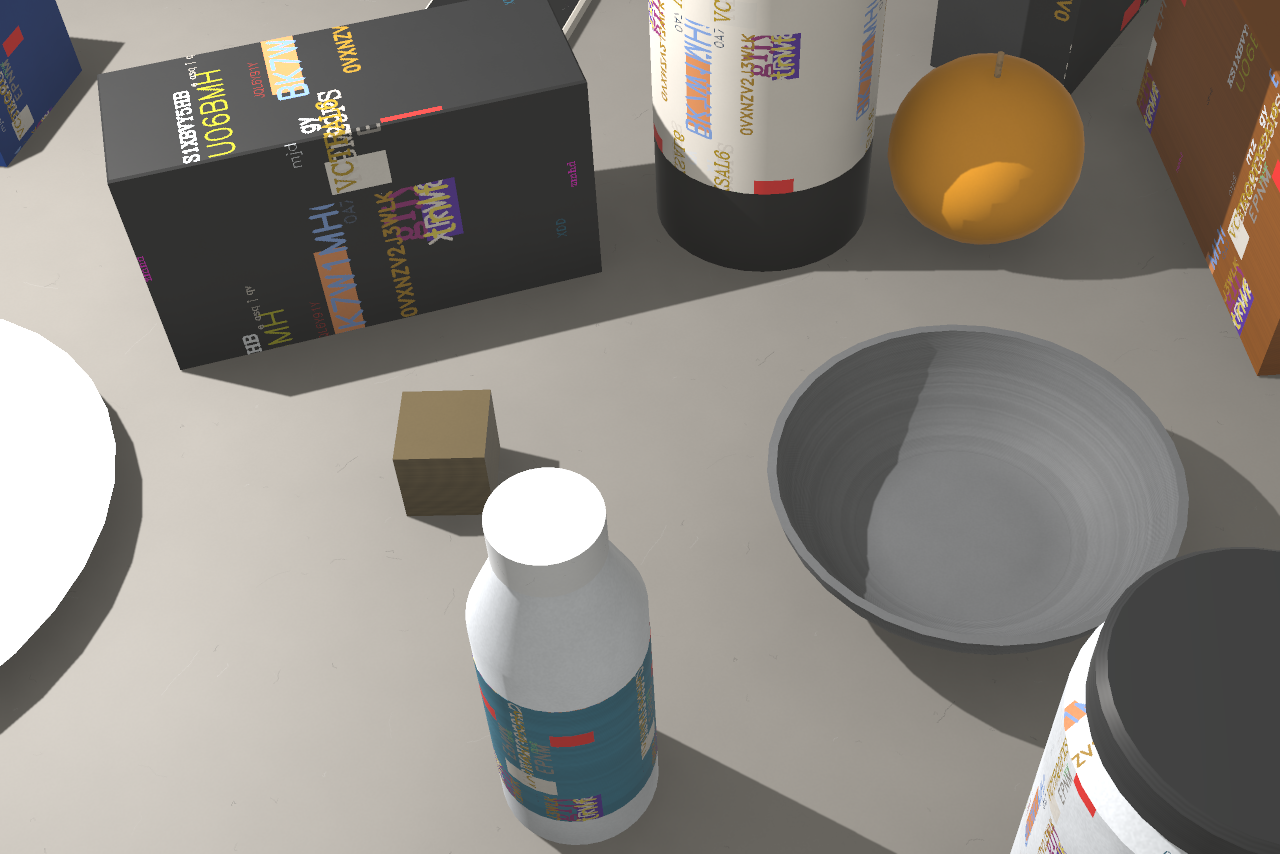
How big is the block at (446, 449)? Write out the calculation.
Physical size ≈ 4.3 cm
Endpoints: (446, 391), (446, 514)
Size in the image = 514 − 391 = 123 px
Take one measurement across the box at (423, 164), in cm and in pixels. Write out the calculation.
Physical size ≈ 16.8 cm
Endpoints: (124, 225), (590, 131)
Size in the image = √((590 − 124)² + (225 − 131)²) = 475 px
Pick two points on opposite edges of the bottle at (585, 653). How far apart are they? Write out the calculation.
Physical size ≈ 4.6 cm
Endpoints: (474, 662), (651, 649)
Size in the image = √((651 − 474)² + (662 − 649)²) = 177 px
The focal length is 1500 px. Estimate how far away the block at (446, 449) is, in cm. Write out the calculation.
Depth = focal length × physical size / size in the image = 1500 × 4.3 / 123 = 52.4 cm
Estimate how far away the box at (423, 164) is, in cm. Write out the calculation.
Depth = focal length × physical size / size in the image = 1500 × 16.8 / 475 = 53.1 cm
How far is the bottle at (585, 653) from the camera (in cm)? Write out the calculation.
Depth = focal length × physical size / size in the image = 1500 × 4.6 / 177 = 39.0 cm
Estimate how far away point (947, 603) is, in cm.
48.6
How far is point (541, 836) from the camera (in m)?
0.442
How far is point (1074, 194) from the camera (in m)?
0.623
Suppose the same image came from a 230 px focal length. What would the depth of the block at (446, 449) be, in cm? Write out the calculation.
Depth = focal length × physical size / size in the image = 230 × 4.3 / 123 = 8.0 cm
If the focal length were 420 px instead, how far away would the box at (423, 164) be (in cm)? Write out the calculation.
Depth = focal length × physical size / size in the image = 420 × 16.8 / 475 = 14.9 cm
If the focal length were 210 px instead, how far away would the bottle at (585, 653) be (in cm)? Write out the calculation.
Depth = focal length × physical size / size in the image = 210 × 4.6 / 177 = 5.5 cm
